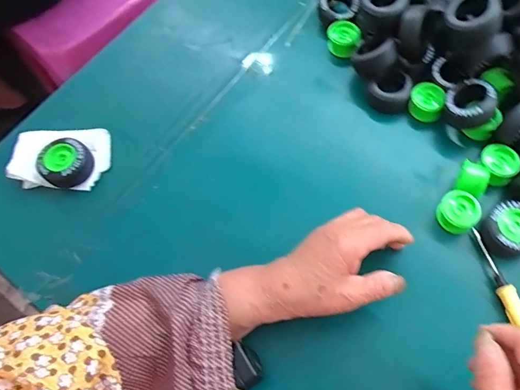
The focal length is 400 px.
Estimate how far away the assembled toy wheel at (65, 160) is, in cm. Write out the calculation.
Endpoints: (35, 163), (94, 163)
Real size ≈ 5.9 cm
Size in pixels = 94 - 35 = 59 px
Distance from the camera = focal length * real size / size in pixels = 400 * 5.9 / 59 = 40.0 cm
